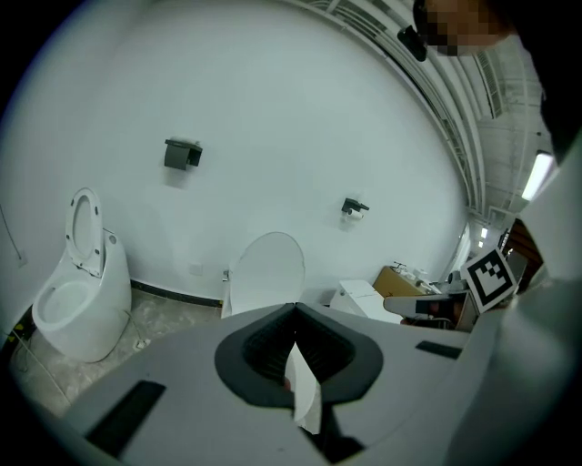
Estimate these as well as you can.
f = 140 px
### Which is farther out, the spot at pixel (372,189) or the spot at pixel (223,245)?
spot at pixel (372,189)

### The spot at pixel (416,205) — depth (centimetres)? Roughly is fine. Just the number.
120

### distance from camera to the spot at pixel (378,269) (centimetres)? Roughly is fine. Just the number.
136

### Tell me the distance from the viewpoint to the spot at pixel (236,155). Use centimetres. Roughly is fine. Just the number.
66

### Find the distance between the spot at pixel (172,218) and the camera. Use centimetres. Roughly is fine. Just the number.
67

